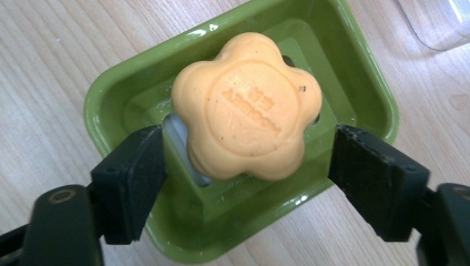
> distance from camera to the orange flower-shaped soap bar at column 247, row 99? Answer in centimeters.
approximately 9.0 centimetres
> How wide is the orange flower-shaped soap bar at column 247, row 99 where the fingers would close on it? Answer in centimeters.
approximately 5.7 centimetres
